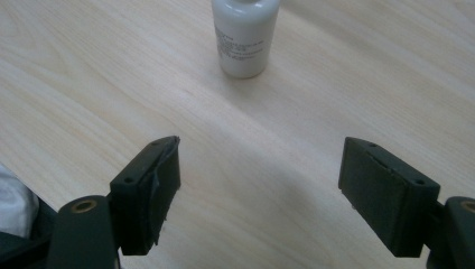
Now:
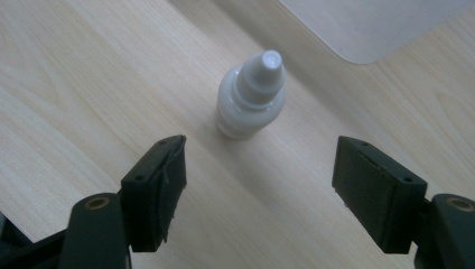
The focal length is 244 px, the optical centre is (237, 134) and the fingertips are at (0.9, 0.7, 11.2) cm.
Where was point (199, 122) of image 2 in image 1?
[204, 69]
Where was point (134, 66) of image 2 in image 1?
[134, 29]
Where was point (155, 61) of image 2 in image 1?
[153, 21]
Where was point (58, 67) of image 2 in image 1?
[65, 42]
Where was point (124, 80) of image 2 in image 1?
[126, 42]
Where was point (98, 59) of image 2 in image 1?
[100, 29]
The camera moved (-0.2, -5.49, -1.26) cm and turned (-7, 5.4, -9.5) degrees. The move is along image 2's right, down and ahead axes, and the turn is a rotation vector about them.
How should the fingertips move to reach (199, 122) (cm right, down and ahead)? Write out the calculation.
Match in image 1: (204, 69)
Lens distortion: small
With the camera's turn undone = (204, 69) rotated by (7, -5.4, 9.5) degrees = (193, 28)
Parallax in y = 28 - 122 = -94 px
Pixels from centre = 28 - 134 = -106 px
Depth = (focal length * move down - pixels from centre * move ahead) / parallax = (244 * (-5.49) - (-106) * (-1.26)) / (-94) = (-1339.56 - 133.56) / (-94) = -1473.12 / (-94) = 15.7 cm
Right of the camera = (x - centre x) * depth / focal length = (199 - 237) * 15.7 / 244 = -2.4 cm
Down from the camera = (y - centre y) * depth / focal length = (122 - 134) * 15.7 / 244 = -0.8 cm
From the fingertips = (right, down, depth) - fingertips = (-2.4, -0.8, 15.7) - (0.9, 0.7, 11.2) = (-3.3, -1.5, 4.5) cm
Between the fingers? no
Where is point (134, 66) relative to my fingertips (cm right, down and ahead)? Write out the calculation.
Match in image 1: (134, 29)
Lens distortion: small
With the camera's turn undone = (134, 29) rotated by (7, -5.4, 9.5) degrees = (121, -34)
Parallax in y = -34 - 66 = -100 px
Pixels from centre = -34 - 134 = -168 px
Depth = (focal length * move down - pixels from centre * move ahead) / parallax = (244 * (-5.49) - (-168) * (-1.26)) / (-100) = (-1339.56 - 211.68) / (-100) = -1551.24 / (-100) = 15.5 cm
Right of the camera = (x - centre x) * depth / focal length = (134 - 237) * 15.5 / 244 = -6.5 cm
Down from the camera = (y - centre y) * depth / focal length = (66 - 134) * 15.5 / 244 = -4.3 cm
From the fingertips = (right, down, depth) - fingertips = (-6.5, -4.3, 15.5) - (0.9, 0.7, 11.2) = (-7.4, -5.0, 4.3) cm
Between the fingers? no
